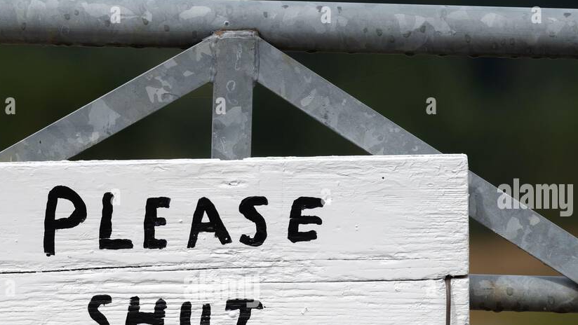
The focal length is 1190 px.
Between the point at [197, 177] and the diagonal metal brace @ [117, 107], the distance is 0.101m.
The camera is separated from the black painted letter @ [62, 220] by 1.040m.
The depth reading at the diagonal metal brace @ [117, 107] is 1.064m.
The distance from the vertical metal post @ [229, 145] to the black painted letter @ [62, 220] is 0.164m.
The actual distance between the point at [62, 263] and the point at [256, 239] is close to 0.171m.
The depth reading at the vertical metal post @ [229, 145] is 1.066m.
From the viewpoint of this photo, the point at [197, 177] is 1.038m away.
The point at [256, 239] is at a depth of 1.043m.
